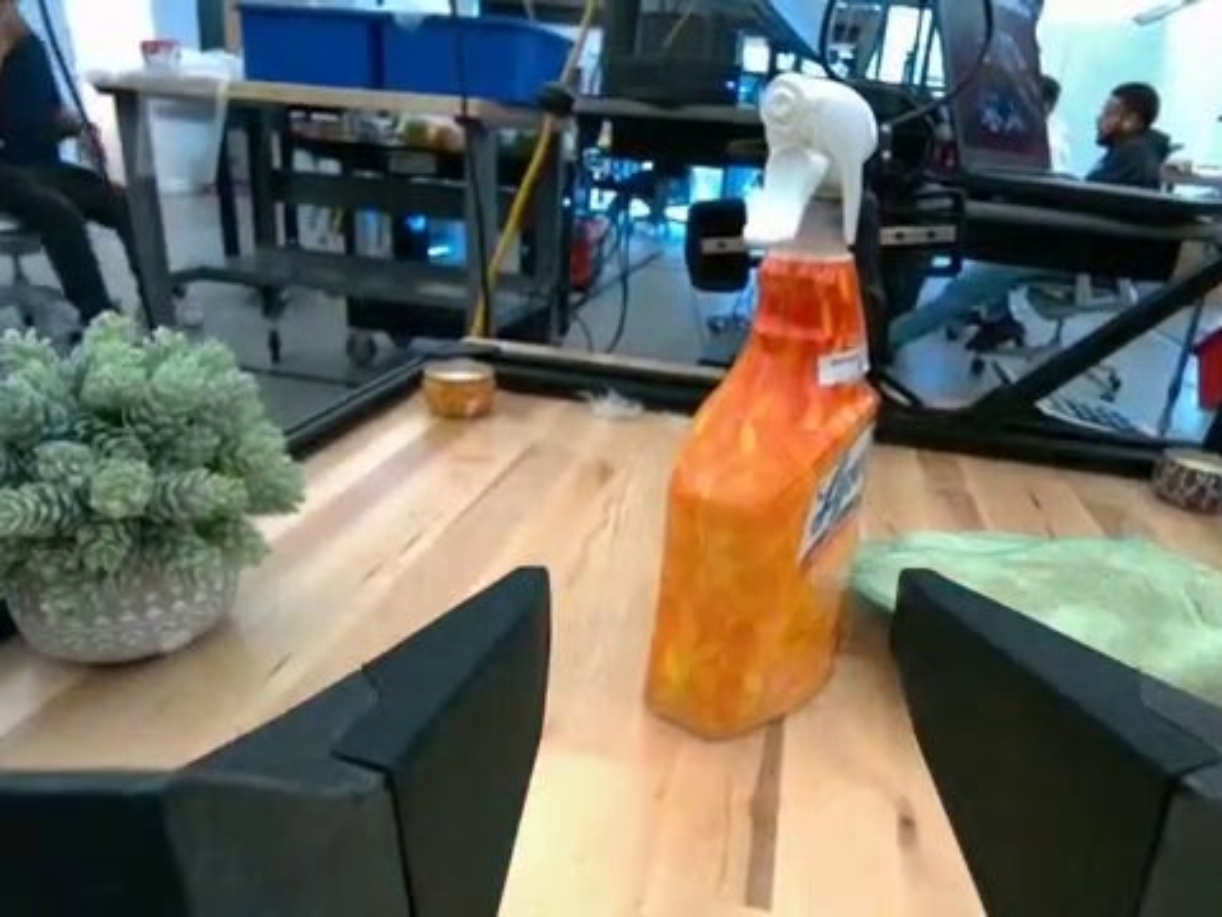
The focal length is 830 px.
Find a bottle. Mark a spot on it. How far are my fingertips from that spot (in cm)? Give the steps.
Where the fingertips would meet: pixel (735, 610), depth ≈ 11.0 cm
Bottle: pixel (767, 482), depth ≈ 34.4 cm
Ahead = object depth − fingertip depth = 34.4 − 11.0 = 23.4 cm
Right of the fingertips ≈ 3.5 cm
Down from the fingertips ≈ -1.2 cm
Distance = √(ahead² + right² + down²) = √(23.4² + 3.5² + (-1.2)²) = 23.7 cm
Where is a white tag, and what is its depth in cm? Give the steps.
Location: (841, 487)
Opposite edges: (819, 546), (860, 434)
Span in the image = √((860 − 819)² + (546 − 434)²) = 119 px
Real span ≈ 5.5 cm
Distance = focal length × real span / span in the image = 830 × 5.5 / 119 = 38.4 cm
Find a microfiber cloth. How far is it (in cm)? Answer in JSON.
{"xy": [1118, 594], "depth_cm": 47.2}
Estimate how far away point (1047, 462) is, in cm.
80.2
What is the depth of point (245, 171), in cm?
360.0
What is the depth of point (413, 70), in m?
2.720
